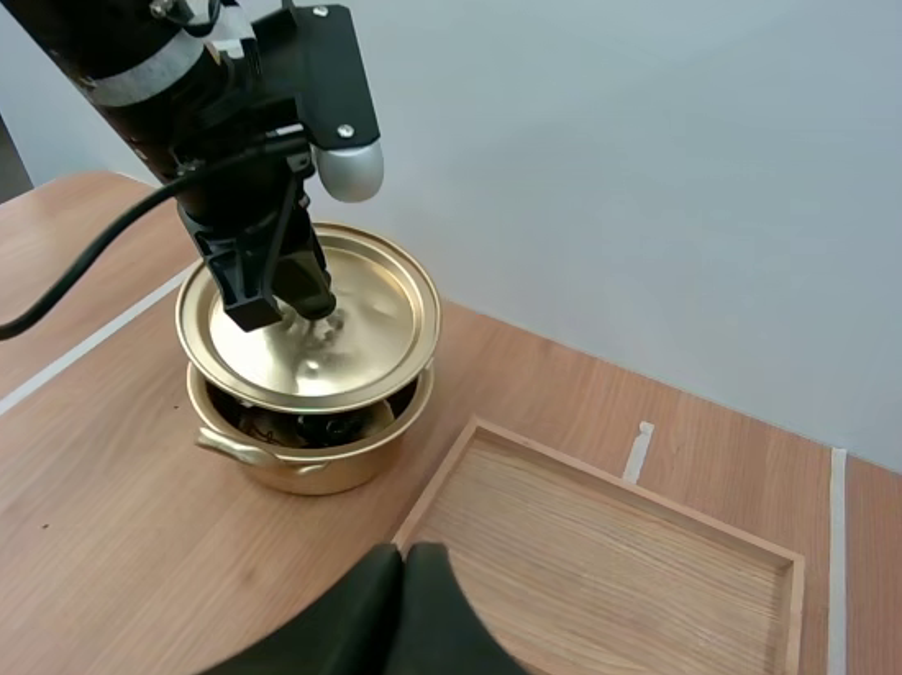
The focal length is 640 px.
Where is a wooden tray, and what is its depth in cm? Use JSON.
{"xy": [645, 607], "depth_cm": 41.5}
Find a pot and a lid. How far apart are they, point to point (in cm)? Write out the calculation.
Pot: at (299, 471), depth ≈ 39.7 cm
Lid: at (350, 359), depth ≈ 39.8 cm
Offset across the image ≈ 7.7 cm
Depth offset = 39.8 − 39.7 = 0.1 cm
Total distance = √(offset across the image² + depth offset²) = √(7.7² + 0.1²) = 7.7 cm
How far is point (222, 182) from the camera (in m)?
0.279
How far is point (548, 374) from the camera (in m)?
0.569
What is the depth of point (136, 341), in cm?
52.7
